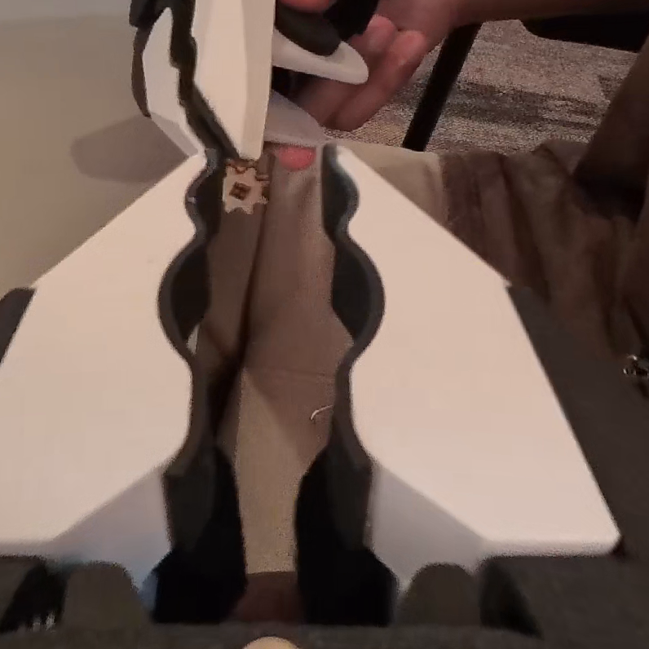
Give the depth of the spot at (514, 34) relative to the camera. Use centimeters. 163.7 centimeters from the camera.
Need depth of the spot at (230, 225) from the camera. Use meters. Close to 0.302 meters.
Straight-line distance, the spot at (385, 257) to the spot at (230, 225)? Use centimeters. Best guess: 21.1 centimeters.
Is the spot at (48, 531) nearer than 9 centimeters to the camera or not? Yes.
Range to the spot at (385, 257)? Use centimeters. Close to 10.2 centimeters.
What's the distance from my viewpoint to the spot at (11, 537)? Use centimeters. Depth: 6.5 centimeters.
